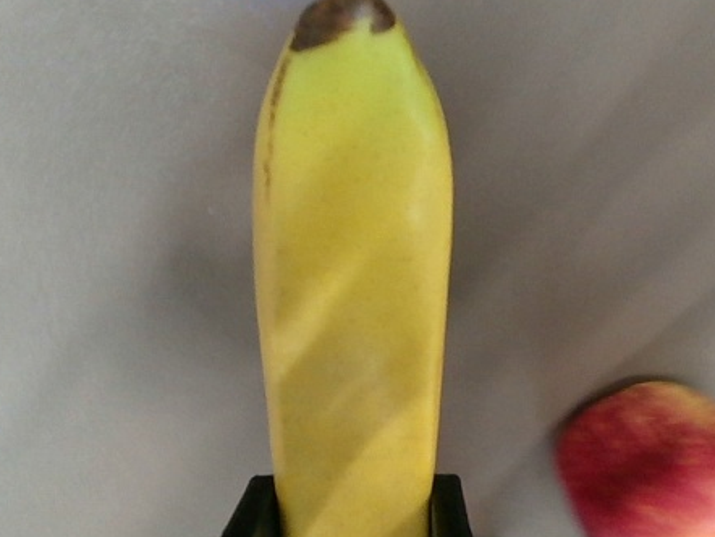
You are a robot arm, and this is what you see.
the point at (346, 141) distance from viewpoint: 11.1 cm
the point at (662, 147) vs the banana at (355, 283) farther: the point at (662, 147)
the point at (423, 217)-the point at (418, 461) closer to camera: the point at (423, 217)
